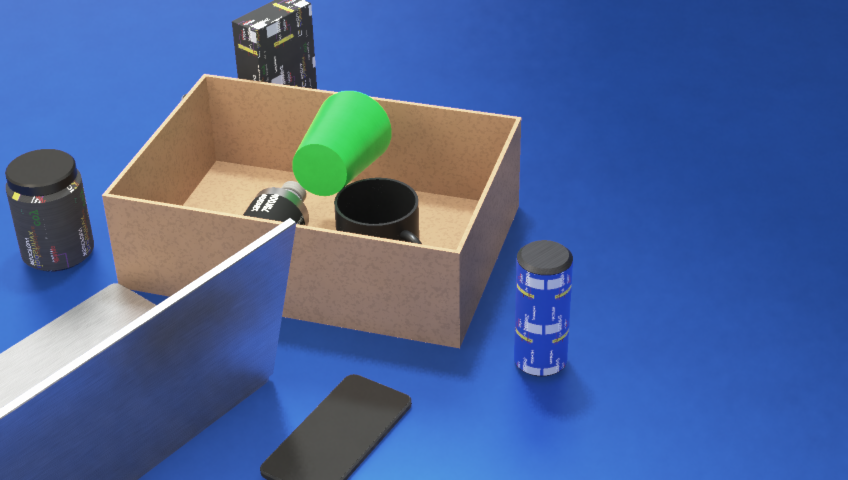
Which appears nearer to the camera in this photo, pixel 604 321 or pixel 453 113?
pixel 604 321

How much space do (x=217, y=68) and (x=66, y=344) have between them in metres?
0.591

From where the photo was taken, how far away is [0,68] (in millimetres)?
1903

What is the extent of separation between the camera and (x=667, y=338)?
4.679 feet

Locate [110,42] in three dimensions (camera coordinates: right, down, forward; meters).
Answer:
(-0.438, -0.276, 1.958)

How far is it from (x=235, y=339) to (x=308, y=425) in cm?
11.6

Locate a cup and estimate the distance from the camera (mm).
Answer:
[341,142], 1451 mm

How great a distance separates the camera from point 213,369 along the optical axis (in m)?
1.270

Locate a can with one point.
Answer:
(542,307)

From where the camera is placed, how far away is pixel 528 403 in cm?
135.2

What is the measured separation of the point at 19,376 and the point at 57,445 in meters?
0.273

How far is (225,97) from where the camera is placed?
1644 millimetres

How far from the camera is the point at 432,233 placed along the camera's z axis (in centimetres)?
157.4

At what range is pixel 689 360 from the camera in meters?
1.398

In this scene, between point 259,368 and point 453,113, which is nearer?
point 259,368

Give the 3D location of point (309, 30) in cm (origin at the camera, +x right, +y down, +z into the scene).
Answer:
(-13.6, -24.8, 166.1)

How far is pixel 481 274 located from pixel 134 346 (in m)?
0.450

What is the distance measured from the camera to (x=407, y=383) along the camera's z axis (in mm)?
1378

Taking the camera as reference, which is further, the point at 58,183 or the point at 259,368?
the point at 58,183
